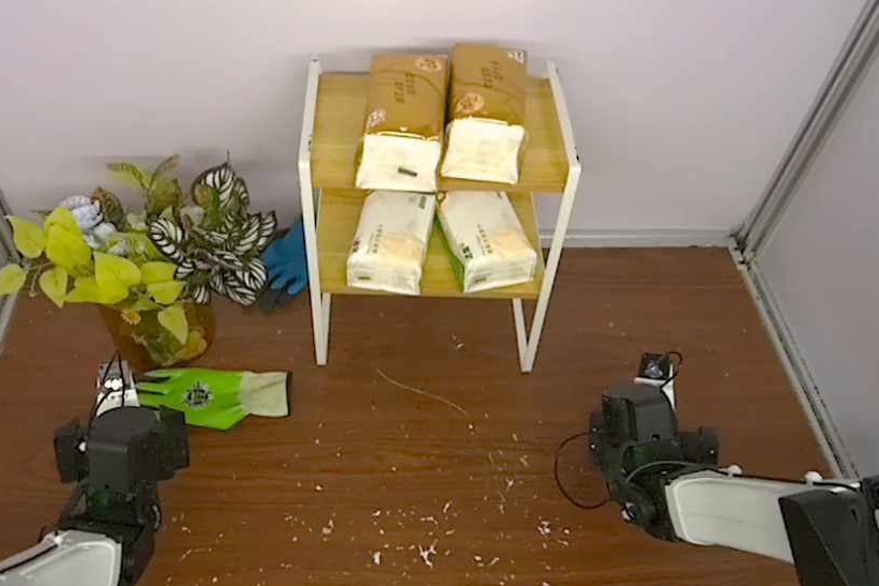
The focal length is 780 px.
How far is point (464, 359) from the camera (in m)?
1.10
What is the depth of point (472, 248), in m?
0.92
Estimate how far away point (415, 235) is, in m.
0.94
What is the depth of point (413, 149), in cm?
76.8
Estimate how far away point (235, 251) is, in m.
0.93
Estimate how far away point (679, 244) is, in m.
1.25
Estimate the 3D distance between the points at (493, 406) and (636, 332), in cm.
25.7
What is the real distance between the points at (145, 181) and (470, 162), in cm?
43.3
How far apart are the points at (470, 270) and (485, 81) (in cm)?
22.1
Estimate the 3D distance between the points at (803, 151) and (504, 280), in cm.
51.7
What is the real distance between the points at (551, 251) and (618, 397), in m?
0.20
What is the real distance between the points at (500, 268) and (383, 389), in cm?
25.5
